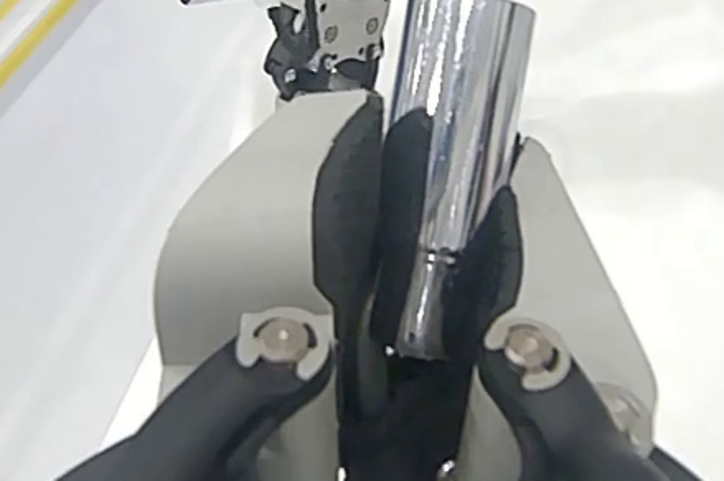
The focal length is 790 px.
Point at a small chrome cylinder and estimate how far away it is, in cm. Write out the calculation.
Position in the image: (451, 139)
Edge pixels: (383, 167), (504, 184)
Apparent size = sqrt((504 - 383)^2 + (184 - 167)^2) = 122 px
True size ≈ 1.8 cm
Distance = focal length * true size / apparent size = 790 * 1.8 / 122 = 11.7 cm
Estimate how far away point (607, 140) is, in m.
0.540
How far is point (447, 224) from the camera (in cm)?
11.3
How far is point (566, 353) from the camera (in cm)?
9.1
